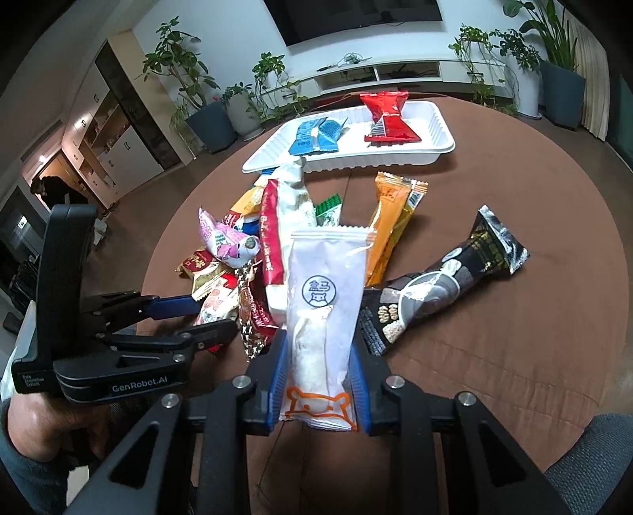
The red packet @ (x=390, y=117) has a depth from the camera of 278 mm.
The depth of the blue packet @ (x=317, y=137) is 319 mm.
Weighing pixel (x=283, y=283) against pixel (x=232, y=89) for camera distance, the nearer is pixel (x=283, y=283).
The z-distance from the camera to pixel (x=212, y=168) is 2032 mm.
Measured point to point, the red packet @ (x=390, y=117) and the blue packet @ (x=317, y=137) are 113 mm apart.
